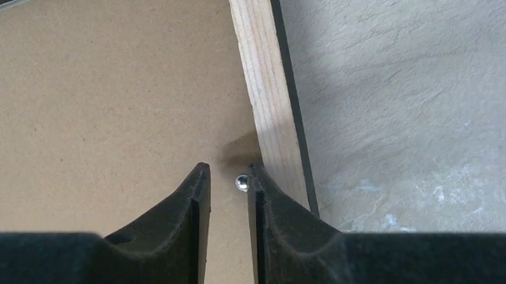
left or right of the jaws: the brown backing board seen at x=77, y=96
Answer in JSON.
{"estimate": "left"}
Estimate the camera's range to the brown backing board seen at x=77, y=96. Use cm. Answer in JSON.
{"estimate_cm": 17.4}
